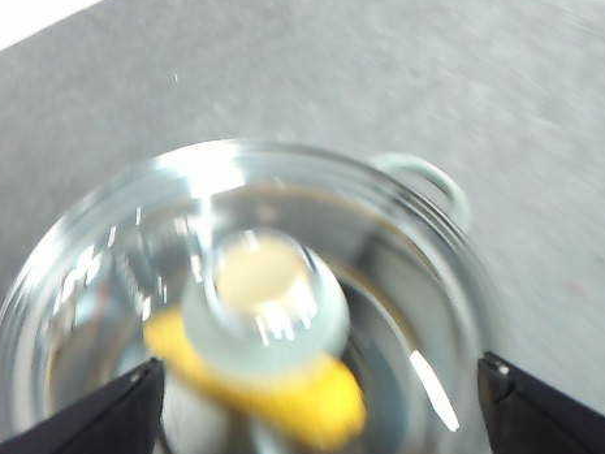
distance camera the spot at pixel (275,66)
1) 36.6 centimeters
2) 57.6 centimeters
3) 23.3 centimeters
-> 2) 57.6 centimeters
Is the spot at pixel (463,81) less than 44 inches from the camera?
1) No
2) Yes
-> 2) Yes
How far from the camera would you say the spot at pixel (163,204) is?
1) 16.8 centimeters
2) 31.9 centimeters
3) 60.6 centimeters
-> 2) 31.9 centimeters
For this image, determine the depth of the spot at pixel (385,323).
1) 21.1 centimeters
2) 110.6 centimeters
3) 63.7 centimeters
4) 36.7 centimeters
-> 4) 36.7 centimeters
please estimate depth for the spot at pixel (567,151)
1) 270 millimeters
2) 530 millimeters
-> 2) 530 millimeters
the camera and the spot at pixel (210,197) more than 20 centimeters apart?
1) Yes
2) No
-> 1) Yes
